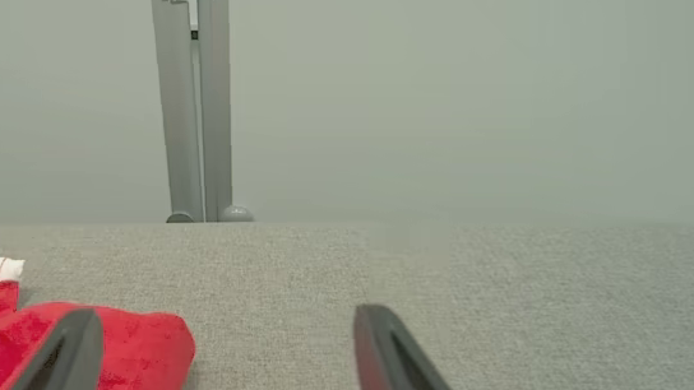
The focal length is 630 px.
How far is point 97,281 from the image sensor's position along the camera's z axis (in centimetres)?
33.1

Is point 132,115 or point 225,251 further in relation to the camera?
point 132,115

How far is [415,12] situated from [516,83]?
0.421 ft

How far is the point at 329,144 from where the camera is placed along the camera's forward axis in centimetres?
71.3

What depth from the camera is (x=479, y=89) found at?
0.704 meters

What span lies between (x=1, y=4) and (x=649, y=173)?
70.0 cm

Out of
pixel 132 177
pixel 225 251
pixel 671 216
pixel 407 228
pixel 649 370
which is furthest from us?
pixel 671 216

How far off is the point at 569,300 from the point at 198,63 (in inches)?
17.75

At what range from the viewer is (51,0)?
0.607 meters

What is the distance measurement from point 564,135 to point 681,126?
0.115 m

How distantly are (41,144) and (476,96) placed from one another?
46.8 cm

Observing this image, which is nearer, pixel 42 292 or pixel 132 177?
pixel 42 292

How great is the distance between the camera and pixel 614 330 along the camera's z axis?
33.3 centimetres

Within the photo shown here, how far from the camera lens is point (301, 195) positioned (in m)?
0.734

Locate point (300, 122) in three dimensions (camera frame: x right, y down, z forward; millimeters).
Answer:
(-51, -76, 700)

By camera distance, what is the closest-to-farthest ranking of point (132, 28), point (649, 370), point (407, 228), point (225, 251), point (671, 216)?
point (649, 370)
point (225, 251)
point (407, 228)
point (132, 28)
point (671, 216)

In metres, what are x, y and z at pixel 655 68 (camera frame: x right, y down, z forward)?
(0.296, -0.120, 0.714)

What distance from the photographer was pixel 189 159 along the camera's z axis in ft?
2.292

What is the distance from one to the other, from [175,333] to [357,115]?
485 mm

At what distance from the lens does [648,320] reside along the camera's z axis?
34.6cm

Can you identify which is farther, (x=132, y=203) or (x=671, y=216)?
(x=671, y=216)

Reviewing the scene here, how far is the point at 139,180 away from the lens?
693mm

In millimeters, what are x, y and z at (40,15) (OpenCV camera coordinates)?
(-307, -184, 611)
